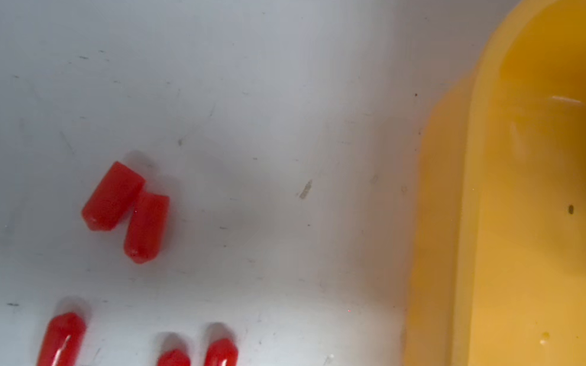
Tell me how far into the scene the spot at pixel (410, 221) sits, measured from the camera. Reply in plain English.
Seen from the camera, the spot at pixel (410, 221) lies at a depth of 16.7 cm.
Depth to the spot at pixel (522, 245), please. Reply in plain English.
The picture puts the spot at pixel (522, 245) at a depth of 16.6 cm.
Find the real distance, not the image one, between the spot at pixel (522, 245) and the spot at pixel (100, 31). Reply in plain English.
The Euclidean distance from the spot at pixel (522, 245) to the spot at pixel (100, 31) measures 19.1 cm.
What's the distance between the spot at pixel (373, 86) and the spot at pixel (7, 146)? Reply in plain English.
The vector from the spot at pixel (373, 86) to the spot at pixel (7, 146) has a length of 13.8 cm.
